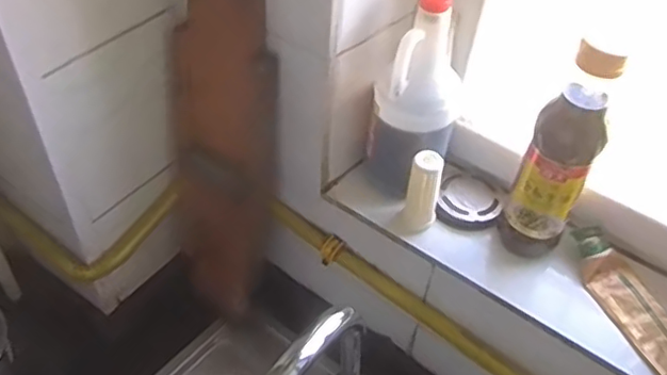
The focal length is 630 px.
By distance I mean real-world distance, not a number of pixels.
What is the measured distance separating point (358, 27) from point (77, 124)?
11.69 inches

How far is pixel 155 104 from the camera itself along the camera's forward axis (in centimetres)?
70.8

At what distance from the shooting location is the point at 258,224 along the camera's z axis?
75.4 cm

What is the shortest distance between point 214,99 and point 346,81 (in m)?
0.162

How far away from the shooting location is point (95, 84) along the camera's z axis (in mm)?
623

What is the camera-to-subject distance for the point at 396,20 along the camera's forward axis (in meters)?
0.630

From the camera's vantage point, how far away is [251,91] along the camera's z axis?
0.663 meters

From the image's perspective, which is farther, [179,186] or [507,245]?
[179,186]

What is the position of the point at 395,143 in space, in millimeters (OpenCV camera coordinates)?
(64, -46, 653)

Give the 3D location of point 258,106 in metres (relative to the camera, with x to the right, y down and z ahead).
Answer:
(-0.080, -0.087, 0.671)

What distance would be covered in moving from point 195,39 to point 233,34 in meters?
0.055

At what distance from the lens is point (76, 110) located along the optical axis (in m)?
0.623

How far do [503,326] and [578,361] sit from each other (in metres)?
0.102

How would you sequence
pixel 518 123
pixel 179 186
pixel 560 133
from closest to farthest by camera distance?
pixel 560 133, pixel 518 123, pixel 179 186

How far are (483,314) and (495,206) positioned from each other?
20.3 cm

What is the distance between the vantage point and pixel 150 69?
2.208 feet

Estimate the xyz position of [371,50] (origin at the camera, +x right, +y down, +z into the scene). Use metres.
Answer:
(0.037, -0.134, 0.616)

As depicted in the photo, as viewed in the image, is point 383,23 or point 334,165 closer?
point 383,23

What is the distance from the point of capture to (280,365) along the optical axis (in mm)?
468

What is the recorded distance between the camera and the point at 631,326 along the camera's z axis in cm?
59.5

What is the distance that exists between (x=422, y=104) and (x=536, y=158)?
117 mm

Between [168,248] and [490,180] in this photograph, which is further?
[168,248]

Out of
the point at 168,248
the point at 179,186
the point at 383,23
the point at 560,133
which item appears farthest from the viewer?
the point at 168,248
